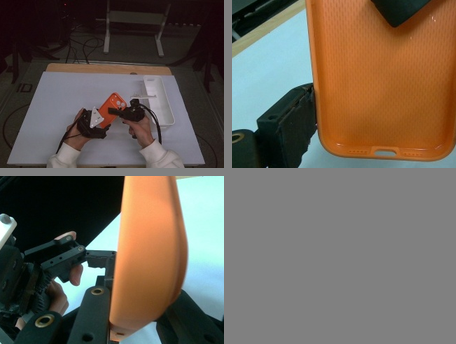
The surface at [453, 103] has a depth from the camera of 79 millimetres.
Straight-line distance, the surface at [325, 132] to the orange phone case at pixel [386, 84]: 40 millimetres.
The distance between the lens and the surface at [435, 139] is 85 millimetres.
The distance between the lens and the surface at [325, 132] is 95 millimetres.
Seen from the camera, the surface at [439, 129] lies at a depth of 84 millimetres.
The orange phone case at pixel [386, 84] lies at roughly 89 millimetres from the camera.
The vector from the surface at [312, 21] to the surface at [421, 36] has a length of 52 millimetres.
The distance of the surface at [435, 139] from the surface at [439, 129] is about 6 millimetres.
